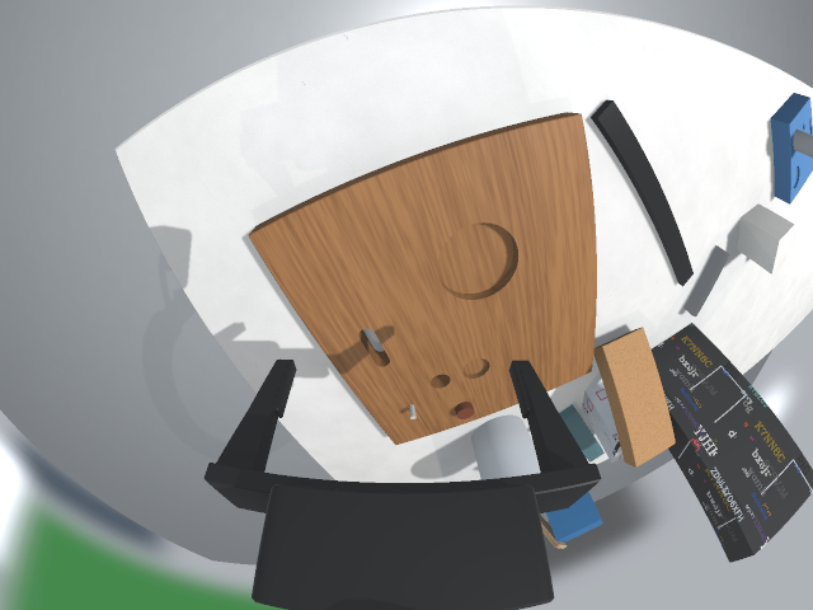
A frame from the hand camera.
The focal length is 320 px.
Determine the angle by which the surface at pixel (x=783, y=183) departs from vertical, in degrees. 0 degrees
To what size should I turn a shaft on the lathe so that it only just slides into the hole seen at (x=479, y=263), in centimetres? 4.7 centimeters
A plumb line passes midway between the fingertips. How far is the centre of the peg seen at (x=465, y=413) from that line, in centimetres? 12.8 centimeters
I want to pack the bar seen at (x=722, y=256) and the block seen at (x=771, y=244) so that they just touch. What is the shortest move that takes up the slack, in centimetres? 4.2 centimeters
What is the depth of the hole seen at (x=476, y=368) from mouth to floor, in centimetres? 0.4 centimeters
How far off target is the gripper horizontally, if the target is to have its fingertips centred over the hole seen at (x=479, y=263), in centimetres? 5.0 centimeters
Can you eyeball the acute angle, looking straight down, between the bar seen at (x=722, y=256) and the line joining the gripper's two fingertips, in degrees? 77 degrees
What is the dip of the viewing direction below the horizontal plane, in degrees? 56 degrees
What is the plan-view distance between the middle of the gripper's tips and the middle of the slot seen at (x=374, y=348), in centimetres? 4.7 centimeters
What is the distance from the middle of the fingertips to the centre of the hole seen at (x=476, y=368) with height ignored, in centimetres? 9.3 centimeters
